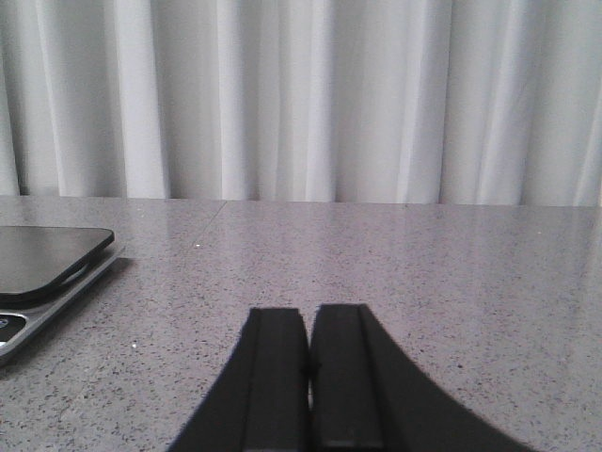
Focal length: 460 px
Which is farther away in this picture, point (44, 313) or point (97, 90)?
point (97, 90)
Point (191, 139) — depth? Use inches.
28.9
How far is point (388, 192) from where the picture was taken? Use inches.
29.0
